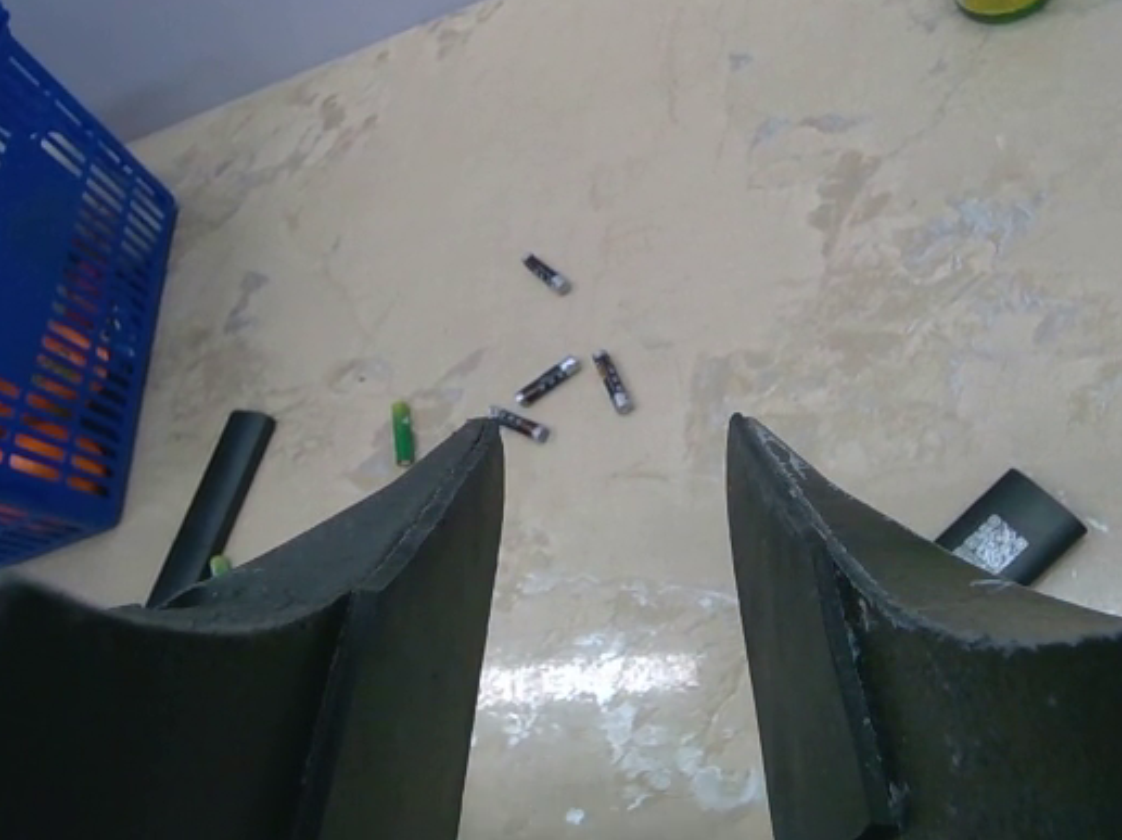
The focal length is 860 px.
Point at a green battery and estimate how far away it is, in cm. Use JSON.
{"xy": [400, 417], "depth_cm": 54.2}
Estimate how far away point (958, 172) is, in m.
0.475
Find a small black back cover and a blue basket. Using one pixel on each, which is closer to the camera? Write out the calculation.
Small black back cover: at (1018, 528), depth ≈ 36.3 cm
Blue basket: at (40, 233), depth ≈ 61.0 cm
Depths: 36.3 < 61.0
Closer to the camera: small black back cover
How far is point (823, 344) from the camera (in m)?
0.458
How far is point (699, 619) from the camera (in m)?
0.414
